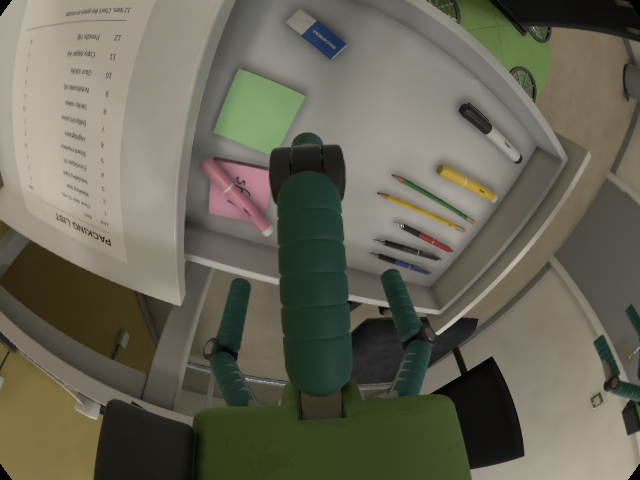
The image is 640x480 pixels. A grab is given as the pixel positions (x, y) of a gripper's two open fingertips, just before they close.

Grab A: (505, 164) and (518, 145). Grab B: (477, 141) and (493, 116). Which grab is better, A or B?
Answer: B

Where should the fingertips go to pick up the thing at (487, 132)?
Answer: [[485, 146], [498, 124]]

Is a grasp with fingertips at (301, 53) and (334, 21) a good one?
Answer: Yes

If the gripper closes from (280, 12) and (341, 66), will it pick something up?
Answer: Yes

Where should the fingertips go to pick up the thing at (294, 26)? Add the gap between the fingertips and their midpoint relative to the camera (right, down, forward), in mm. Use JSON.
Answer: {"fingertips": [[300, 50], [331, 20]], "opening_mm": 45, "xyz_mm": [-4, -201, 169]}

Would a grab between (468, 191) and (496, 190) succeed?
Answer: No

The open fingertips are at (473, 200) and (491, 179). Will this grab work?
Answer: Yes

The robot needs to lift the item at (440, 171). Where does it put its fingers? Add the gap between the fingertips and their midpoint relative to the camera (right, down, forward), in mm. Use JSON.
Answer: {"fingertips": [[462, 193], [474, 172]], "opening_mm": 37, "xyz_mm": [208, -80, 278]}

